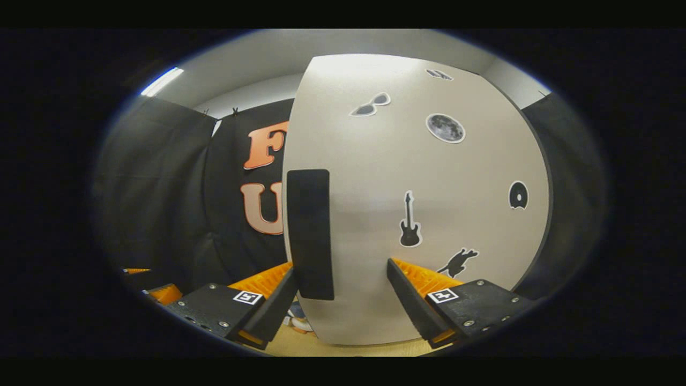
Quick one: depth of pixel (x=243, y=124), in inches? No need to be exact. Looks like 24 inches.
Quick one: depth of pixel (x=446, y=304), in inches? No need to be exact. Looks like 2 inches.
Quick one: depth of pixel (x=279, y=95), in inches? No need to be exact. Looks like 33 inches.
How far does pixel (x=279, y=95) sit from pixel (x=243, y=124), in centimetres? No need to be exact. Close to 49 centimetres.
